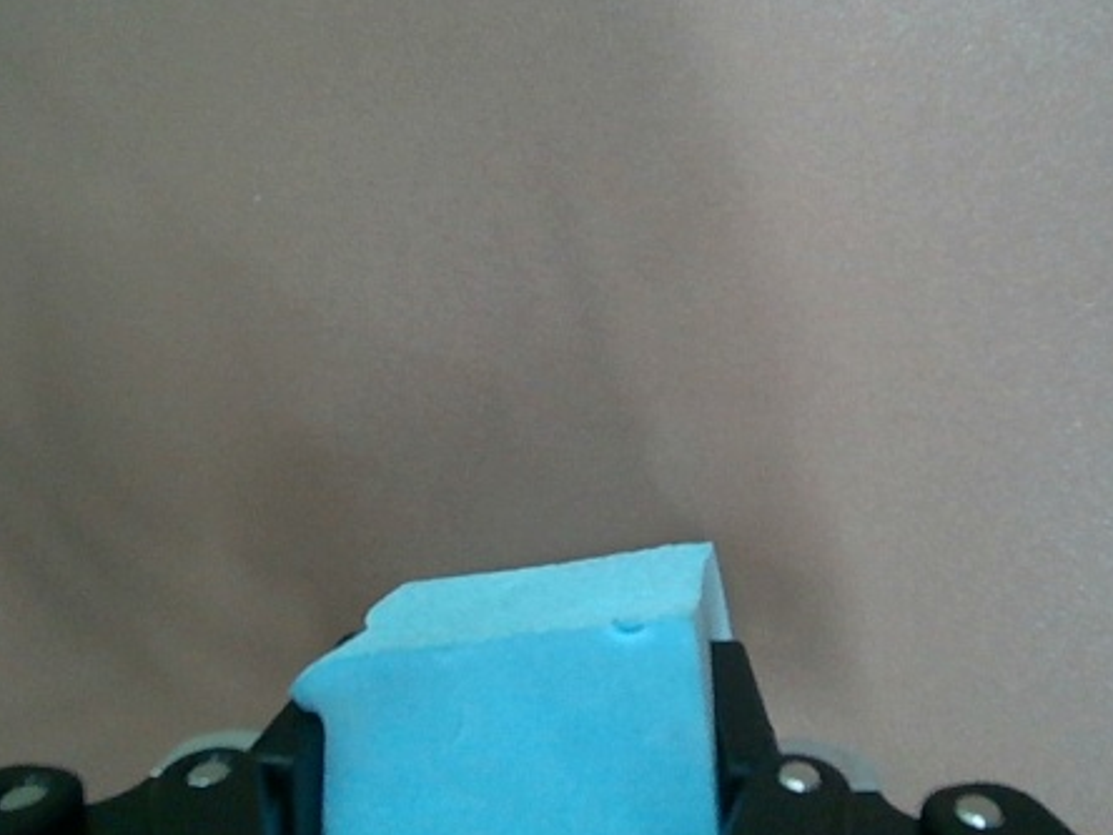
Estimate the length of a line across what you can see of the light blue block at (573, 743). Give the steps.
Physical size ≈ 4.9 cm
Endpoints: (327, 743), (713, 743)
Size in pixels = 713 − 327 = 386 px
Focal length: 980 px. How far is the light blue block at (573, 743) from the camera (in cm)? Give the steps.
Distance from the camera = focal length × physical size / size in pixels = 980 × 4.9 / 386 = 12.4 cm
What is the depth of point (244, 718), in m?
0.196
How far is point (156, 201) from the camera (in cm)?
20.4
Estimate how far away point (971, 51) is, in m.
0.168
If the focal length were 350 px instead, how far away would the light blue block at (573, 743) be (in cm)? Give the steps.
Distance from the camera = focal length × physical size / size in pixels = 350 × 4.9 / 386 = 4.4 cm
